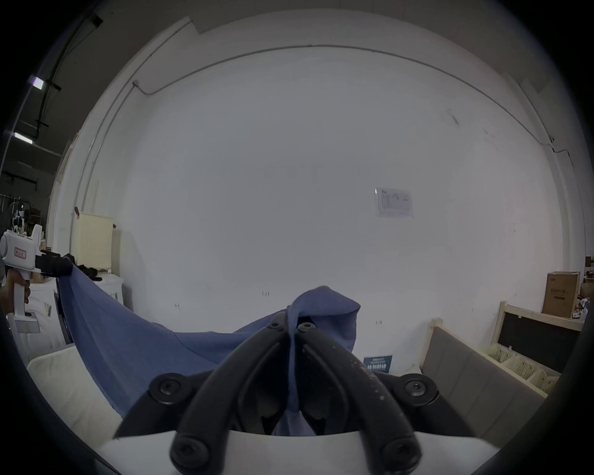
- How far away does the spot at pixel [331, 117] sit from the point where this was shot in inches?
= 36.3
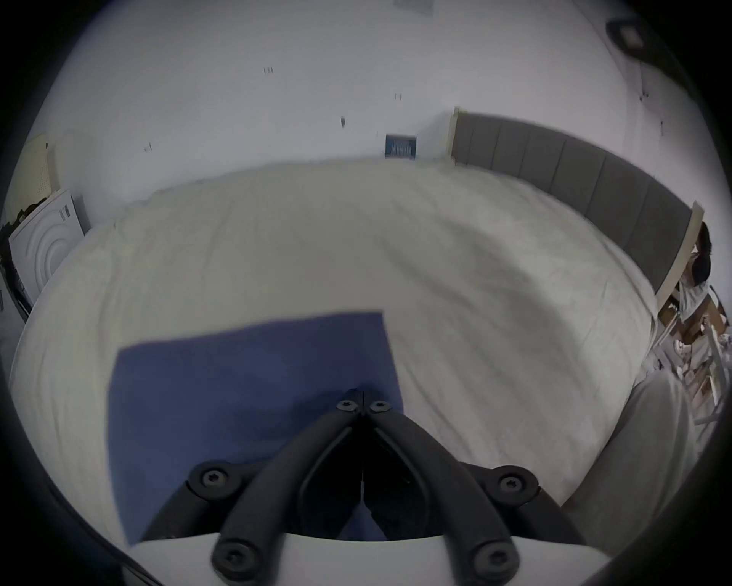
- How far away does the spot at pixel [188, 314] sit from the point where this was shot in inches?
= 6.9
